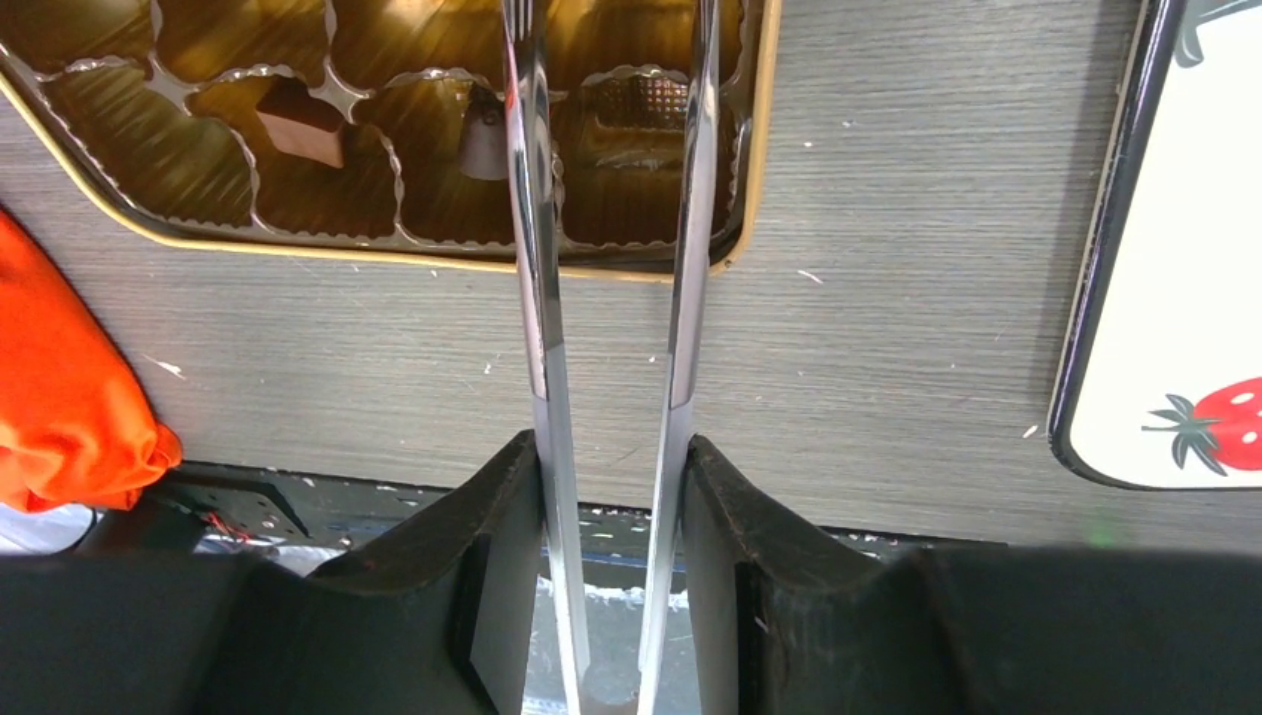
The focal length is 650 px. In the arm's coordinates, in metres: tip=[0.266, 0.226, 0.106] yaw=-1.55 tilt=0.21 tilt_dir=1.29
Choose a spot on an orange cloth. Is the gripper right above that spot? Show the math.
Orange cloth: pixel (90, 447)
Spot straight below the gripper: (670, 210)
Offset right in the picture ≈ -0.317 m
Offset up in the picture ≈ -0.171 m
Picture right, in the arm's axes = (cos(yaw), sin(yaw)) = (cos(-1.55), sin(-1.55)) = (0.021, -1.000)
Picture up, in the arm's axes = (-sin(yaw), cos(yaw)) = (1.000, 0.021)
Move = offset right · picture right + offset up · picture up = -0.317 · (0.021, -1.000) + (-0.171) · (1.000, 0.021) = (-0.178, 0.313) m
New position = tip + move = (0.266, 0.226) + (-0.178, 0.313) = (0.088, 0.539) m
Length of the move = √((-0.178)² + 0.313²) = 0.360 m
Lined up (within 0.02 m)? 0.360 ≥ 0.02, so no
